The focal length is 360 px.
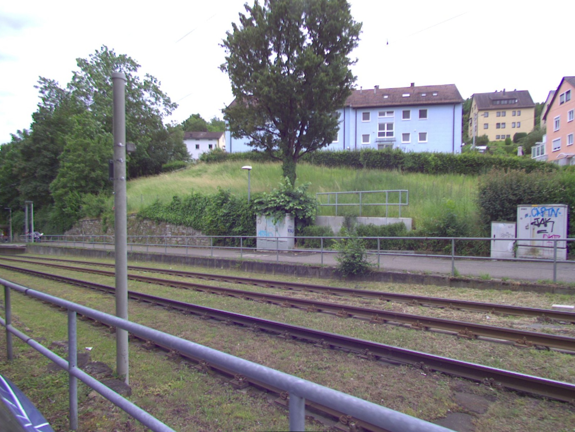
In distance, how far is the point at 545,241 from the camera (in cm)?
929

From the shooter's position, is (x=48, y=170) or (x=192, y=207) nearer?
(x=192, y=207)

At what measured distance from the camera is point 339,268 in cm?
1048

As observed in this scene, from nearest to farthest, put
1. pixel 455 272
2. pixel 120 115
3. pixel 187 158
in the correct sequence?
pixel 120 115, pixel 455 272, pixel 187 158

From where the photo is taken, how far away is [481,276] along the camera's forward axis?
7801 mm

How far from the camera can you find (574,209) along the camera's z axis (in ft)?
30.0

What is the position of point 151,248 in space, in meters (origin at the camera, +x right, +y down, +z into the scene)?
(-7.37, 1.73, 19.66)

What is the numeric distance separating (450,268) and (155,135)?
5163 centimetres

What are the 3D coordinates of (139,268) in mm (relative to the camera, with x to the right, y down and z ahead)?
(-6129, 2119, 15108)

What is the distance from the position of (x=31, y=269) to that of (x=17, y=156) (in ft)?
110

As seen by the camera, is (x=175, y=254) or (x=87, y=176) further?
(x=87, y=176)

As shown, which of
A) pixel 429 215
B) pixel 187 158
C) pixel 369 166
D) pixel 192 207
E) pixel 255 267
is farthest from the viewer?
pixel 187 158

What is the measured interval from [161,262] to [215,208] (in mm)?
3875

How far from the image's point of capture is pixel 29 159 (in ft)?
141

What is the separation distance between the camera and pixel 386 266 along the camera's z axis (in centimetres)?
973

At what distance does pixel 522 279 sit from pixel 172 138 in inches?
2011

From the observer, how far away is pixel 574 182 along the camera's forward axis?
922 cm

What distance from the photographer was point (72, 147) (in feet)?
125

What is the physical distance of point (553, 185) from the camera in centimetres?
938

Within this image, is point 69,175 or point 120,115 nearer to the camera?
point 120,115

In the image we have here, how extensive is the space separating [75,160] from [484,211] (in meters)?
41.7

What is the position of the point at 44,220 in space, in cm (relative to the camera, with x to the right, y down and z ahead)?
(-2839, 49, 4277)

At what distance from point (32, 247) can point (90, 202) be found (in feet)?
29.7
